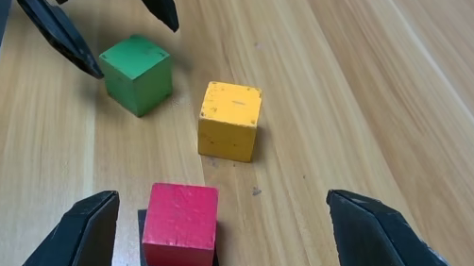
Would light from a torch held at the yellow block at column 228, row 119 have to travel right or left across the picture to reach the green block at column 136, row 66? left
Reading this photo left to right like a line of text, which comes first, the yellow block at column 228, row 119 or the green block at column 136, row 66? the green block
